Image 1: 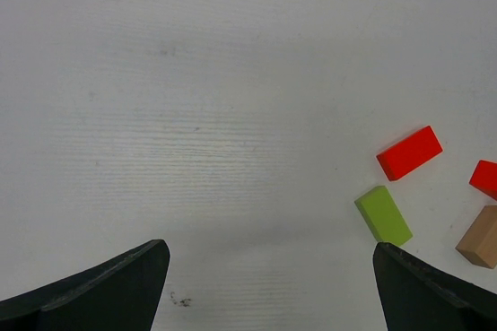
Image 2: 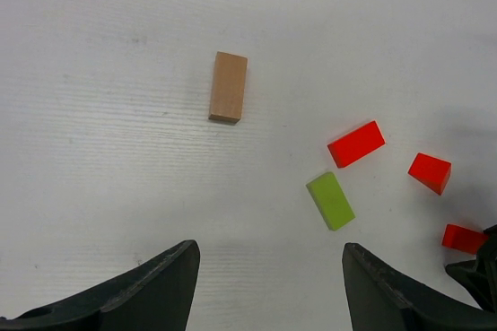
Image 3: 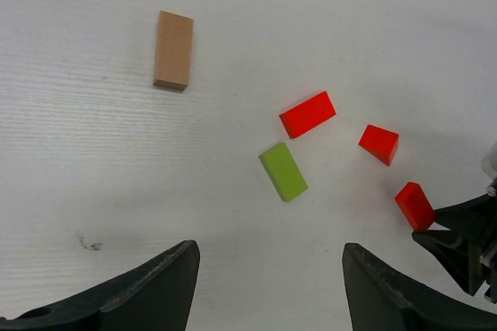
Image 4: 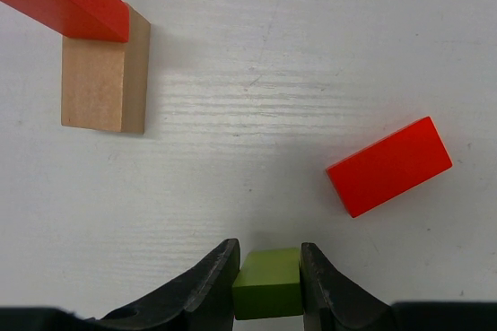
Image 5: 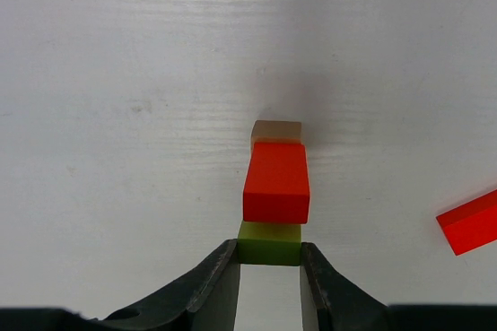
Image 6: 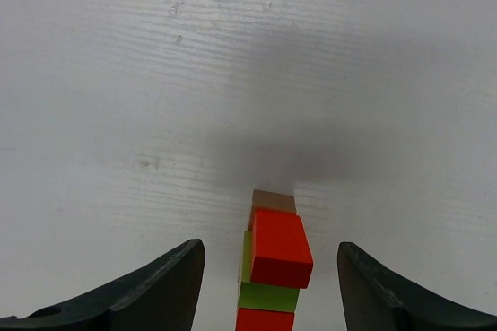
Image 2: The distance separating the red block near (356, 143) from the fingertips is 20.5 cm.
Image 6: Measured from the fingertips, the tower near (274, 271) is 1.1 cm away.
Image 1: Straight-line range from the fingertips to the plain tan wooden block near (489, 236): 22.6 cm.
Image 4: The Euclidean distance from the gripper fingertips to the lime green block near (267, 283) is 2.6 cm.
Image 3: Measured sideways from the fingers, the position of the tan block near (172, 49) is 7.8 cm to the left.
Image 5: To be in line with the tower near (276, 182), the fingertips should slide 0.3 cm to the right.
